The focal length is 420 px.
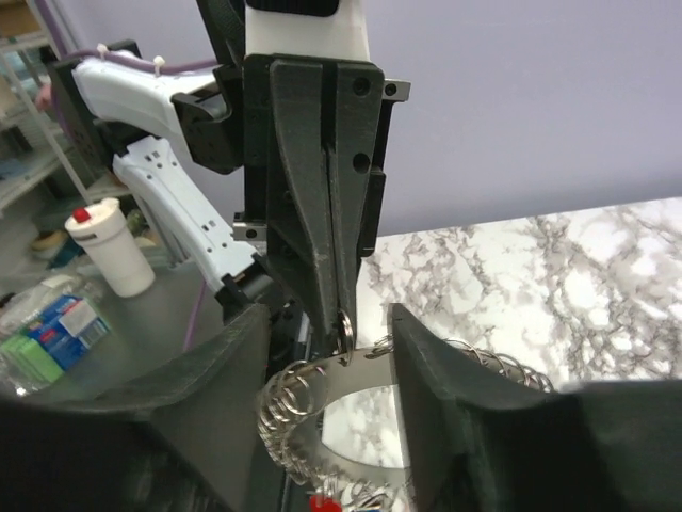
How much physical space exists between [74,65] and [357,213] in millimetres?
400

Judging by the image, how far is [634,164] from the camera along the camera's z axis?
2.305 ft

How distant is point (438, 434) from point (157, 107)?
0.38m

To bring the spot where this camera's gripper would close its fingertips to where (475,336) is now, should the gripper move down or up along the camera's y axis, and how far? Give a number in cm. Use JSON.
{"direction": "down", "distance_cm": 8.2}

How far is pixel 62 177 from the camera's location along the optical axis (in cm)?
252.9

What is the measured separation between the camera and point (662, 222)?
2.129 ft

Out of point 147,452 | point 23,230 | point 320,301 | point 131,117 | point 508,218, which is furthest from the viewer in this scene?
point 23,230

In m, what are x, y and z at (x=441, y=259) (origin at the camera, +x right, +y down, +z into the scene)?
(0.160, 0.002, 0.684)

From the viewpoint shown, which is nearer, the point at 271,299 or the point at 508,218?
the point at 271,299

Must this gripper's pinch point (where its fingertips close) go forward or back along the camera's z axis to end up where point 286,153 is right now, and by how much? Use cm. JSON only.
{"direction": "forward", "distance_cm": 2.8}

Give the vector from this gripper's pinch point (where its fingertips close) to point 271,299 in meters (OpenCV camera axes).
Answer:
(-0.082, 0.030, 0.358)

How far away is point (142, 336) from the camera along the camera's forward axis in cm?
67.6

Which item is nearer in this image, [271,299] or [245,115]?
[245,115]

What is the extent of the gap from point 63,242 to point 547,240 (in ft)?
8.80

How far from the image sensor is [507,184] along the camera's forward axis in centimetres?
73.6

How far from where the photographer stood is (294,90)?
17.5 cm

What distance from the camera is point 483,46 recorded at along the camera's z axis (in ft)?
2.00

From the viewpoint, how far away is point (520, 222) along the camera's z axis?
2.364 ft

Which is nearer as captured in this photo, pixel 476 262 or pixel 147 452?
pixel 147 452

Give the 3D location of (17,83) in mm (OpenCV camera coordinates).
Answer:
(-1610, -861, 2042)

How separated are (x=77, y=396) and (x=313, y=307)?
59.0 centimetres

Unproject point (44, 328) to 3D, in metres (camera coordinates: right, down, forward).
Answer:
(-0.448, 0.104, 0.618)

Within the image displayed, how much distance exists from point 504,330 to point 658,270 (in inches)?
9.43

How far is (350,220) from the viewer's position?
0.582 ft

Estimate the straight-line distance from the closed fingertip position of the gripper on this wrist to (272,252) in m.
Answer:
0.08

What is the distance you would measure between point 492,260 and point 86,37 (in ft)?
2.35

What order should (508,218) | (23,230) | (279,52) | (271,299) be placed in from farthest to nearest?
(23,230) > (508,218) > (271,299) > (279,52)
